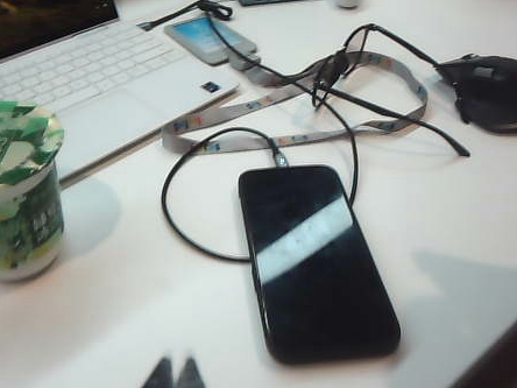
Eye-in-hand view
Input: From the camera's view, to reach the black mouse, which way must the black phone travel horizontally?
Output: Right.
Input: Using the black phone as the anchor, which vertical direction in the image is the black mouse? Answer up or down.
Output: Up.
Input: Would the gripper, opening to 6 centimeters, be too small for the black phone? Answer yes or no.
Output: Yes.
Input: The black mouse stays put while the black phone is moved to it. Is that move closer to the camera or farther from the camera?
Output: Farther.
